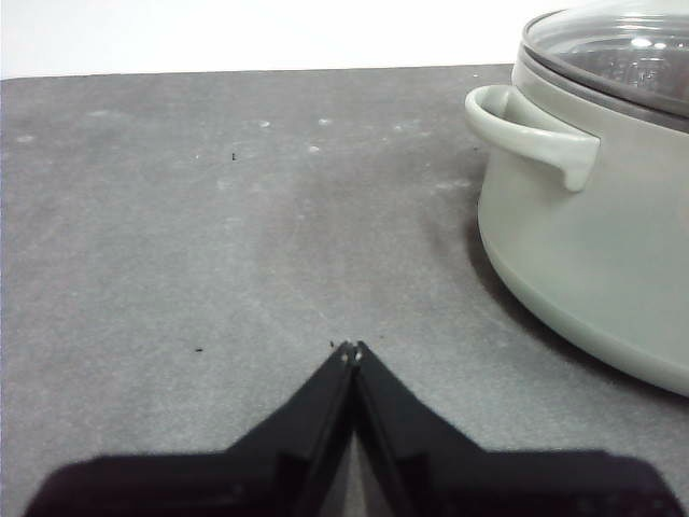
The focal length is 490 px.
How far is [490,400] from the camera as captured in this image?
0.243 meters

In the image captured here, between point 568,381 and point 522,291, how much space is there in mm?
51

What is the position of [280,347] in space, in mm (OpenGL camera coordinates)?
(-40, -49, -269)

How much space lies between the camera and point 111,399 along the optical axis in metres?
0.241

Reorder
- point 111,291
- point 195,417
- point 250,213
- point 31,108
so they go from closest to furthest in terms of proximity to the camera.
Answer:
point 195,417, point 111,291, point 250,213, point 31,108

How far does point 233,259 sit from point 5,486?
0.174m

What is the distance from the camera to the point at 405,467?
0.069 m

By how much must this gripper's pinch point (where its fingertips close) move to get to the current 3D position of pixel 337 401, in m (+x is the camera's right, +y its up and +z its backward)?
(-0.003, -0.002, 0.035)

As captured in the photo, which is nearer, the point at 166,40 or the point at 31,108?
the point at 31,108

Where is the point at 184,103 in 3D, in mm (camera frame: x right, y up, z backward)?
(-200, 185, -584)

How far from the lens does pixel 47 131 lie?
51.1 cm

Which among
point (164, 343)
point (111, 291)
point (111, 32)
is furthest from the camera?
point (111, 32)

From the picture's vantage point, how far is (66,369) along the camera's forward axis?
0.255 meters

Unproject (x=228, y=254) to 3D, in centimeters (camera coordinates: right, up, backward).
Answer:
(-8.6, 0.3, -33.8)

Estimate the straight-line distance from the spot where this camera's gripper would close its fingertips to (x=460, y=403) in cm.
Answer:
12.9

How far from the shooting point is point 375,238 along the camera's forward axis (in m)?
0.357

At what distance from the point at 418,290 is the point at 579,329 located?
10.2 cm

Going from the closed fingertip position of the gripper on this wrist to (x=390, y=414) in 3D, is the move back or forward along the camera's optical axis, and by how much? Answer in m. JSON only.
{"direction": "back", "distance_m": 0.042}

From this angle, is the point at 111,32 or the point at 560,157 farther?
the point at 111,32

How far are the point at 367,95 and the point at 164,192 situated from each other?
1.019ft

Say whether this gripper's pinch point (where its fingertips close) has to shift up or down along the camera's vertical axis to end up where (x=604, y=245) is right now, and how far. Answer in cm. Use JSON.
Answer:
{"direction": "up", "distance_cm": 3.3}

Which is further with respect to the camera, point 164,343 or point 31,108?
point 31,108

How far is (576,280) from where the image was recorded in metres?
0.228

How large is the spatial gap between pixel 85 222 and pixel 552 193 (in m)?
0.325

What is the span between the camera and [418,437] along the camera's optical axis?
82 mm

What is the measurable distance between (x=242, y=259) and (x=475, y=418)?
7.24 inches

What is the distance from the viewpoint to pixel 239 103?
0.586 metres
